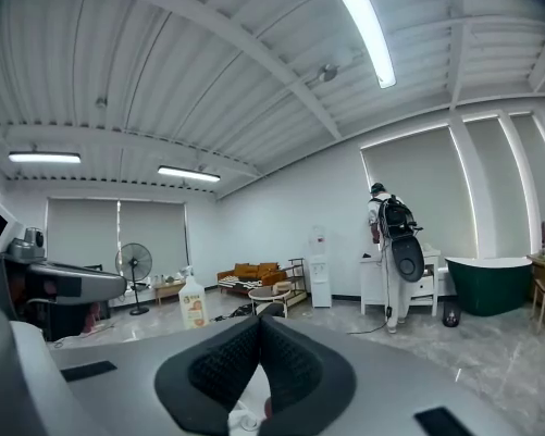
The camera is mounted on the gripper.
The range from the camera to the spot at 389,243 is 156 cm.
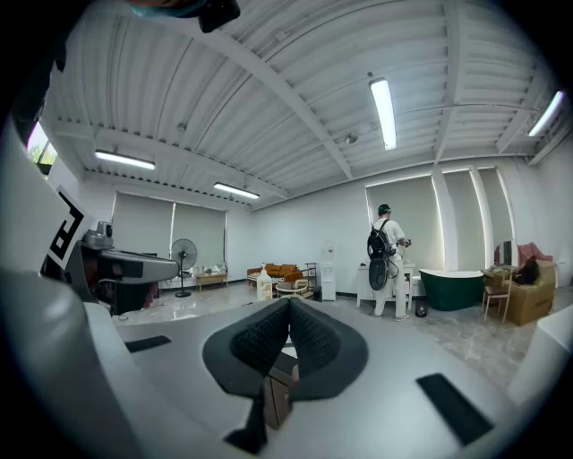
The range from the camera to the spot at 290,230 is 424 cm.
